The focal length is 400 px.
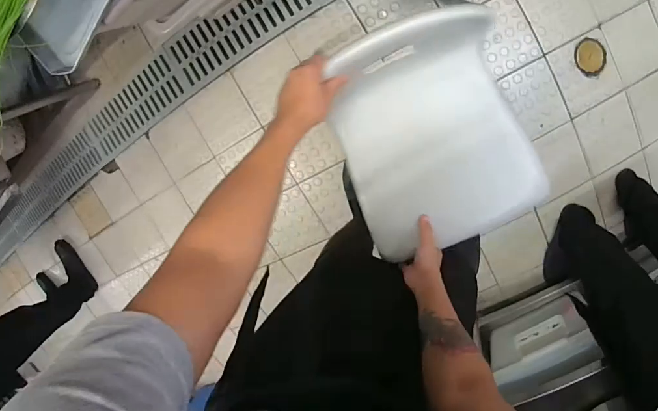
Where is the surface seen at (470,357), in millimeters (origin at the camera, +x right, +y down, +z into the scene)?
(167, 186, 437)

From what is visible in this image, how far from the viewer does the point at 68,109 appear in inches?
52.41

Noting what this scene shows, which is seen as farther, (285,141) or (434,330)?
(434,330)

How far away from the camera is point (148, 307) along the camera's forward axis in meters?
0.257

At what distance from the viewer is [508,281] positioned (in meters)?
1.262

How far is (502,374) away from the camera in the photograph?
91.8 centimetres

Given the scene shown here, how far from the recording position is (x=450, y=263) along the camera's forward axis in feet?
2.384

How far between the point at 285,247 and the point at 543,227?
86.9 centimetres

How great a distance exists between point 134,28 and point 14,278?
213.7 centimetres

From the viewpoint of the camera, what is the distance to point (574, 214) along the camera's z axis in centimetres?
107.6

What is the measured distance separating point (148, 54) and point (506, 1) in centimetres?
114.2

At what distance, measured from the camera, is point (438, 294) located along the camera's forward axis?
572mm

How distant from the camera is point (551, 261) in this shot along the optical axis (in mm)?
1165

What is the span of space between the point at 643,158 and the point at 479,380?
1.064 meters

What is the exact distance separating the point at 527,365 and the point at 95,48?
1739 mm

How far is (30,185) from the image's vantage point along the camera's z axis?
158.7cm

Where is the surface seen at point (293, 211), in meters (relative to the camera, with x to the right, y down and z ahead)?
(-0.117, 0.021, 1.318)

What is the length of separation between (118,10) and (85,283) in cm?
162.6

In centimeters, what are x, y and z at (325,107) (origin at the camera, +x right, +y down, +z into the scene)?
(-0.5, -12.7, 51.1)
